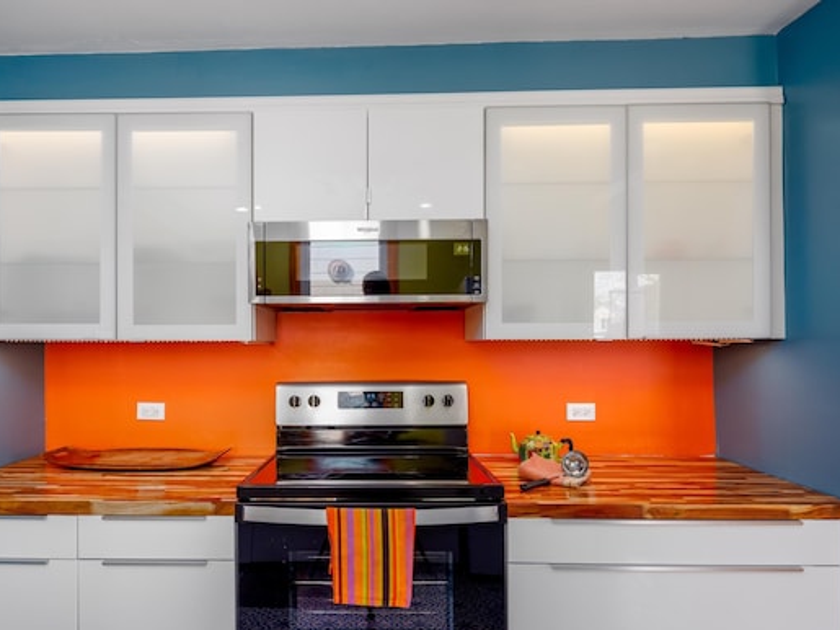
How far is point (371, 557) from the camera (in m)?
1.86
